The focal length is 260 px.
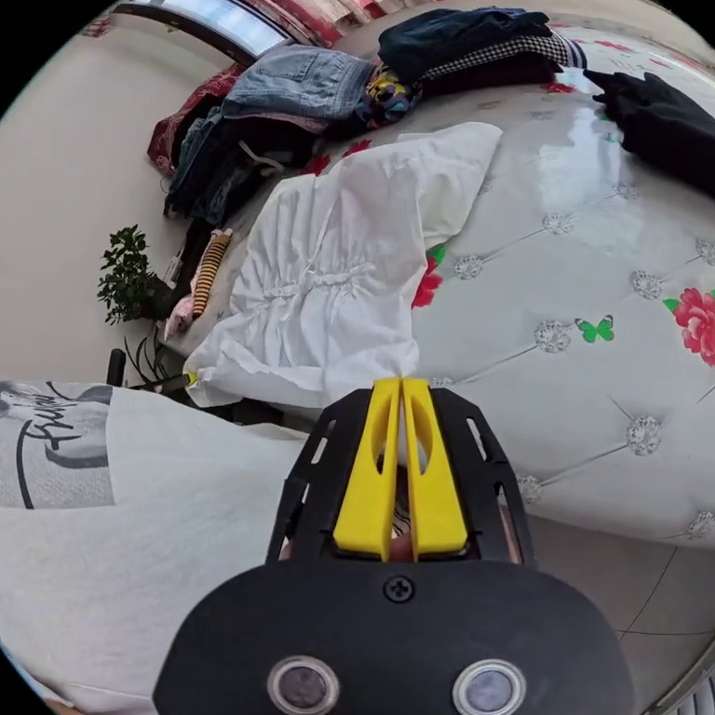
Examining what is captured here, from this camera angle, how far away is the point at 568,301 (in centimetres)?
18.9

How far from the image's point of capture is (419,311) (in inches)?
11.16

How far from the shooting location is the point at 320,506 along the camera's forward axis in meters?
0.064

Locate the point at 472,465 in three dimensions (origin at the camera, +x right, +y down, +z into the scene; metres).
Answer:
(0.034, 0.032, 0.069)

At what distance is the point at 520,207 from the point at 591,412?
0.243m

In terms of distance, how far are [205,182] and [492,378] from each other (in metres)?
1.164

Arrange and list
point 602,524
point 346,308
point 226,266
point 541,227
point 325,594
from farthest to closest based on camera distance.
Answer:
point 226,266, point 346,308, point 541,227, point 602,524, point 325,594

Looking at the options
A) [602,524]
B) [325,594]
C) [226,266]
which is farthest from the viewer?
[226,266]

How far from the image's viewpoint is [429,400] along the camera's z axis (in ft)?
0.329

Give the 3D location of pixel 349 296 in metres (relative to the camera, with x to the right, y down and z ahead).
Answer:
(-0.012, -0.083, 0.354)

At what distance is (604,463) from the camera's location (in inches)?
5.29

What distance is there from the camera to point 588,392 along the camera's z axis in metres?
0.158

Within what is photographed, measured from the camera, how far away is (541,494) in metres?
0.165

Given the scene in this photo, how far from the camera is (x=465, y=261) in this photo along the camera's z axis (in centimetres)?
26.8

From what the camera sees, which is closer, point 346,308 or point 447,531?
point 447,531

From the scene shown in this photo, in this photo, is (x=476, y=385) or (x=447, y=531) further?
(x=476, y=385)

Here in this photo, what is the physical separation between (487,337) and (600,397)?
0.117 metres

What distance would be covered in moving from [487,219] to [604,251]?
140 millimetres

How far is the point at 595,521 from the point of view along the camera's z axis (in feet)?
0.421

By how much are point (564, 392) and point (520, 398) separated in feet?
0.129

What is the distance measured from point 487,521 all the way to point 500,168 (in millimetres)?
414

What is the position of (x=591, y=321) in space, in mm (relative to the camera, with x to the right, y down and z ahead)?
(205, -38, 171)

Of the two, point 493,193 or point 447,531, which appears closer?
point 447,531
